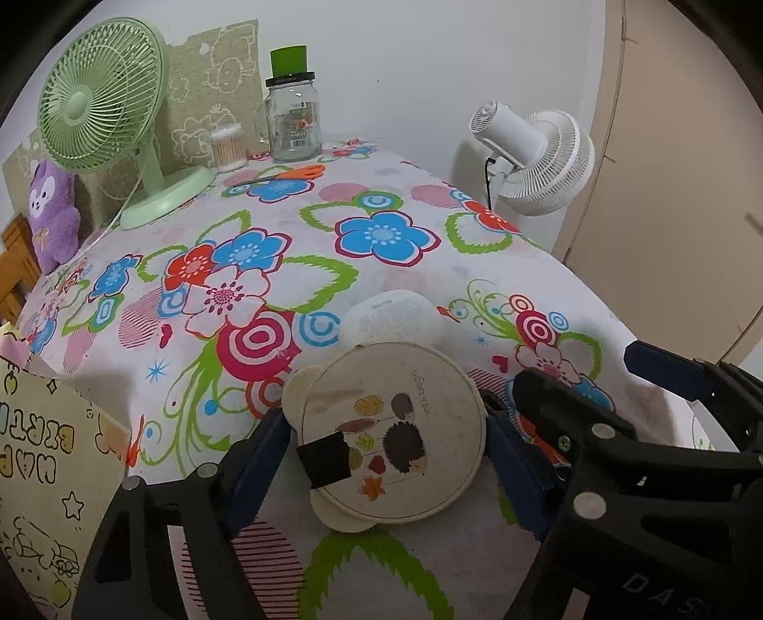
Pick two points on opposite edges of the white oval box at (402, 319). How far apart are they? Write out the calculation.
True size ~ 5.1 cm
Edge pixels: (341, 321), (444, 318)
Size in the image = sqrt((444 - 341)**2 + (321 - 318)**2) = 103 px
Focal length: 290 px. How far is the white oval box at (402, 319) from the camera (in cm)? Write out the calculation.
Depth = focal length * true size / size in the image = 290 * 5.1 / 103 = 14.4 cm
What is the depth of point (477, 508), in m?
0.101
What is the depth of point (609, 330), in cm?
16.3
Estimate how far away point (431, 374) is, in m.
0.115
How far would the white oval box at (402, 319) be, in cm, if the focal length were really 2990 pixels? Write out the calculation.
Depth = focal length * true size / size in the image = 2990 * 5.1 / 103 = 148.0 cm
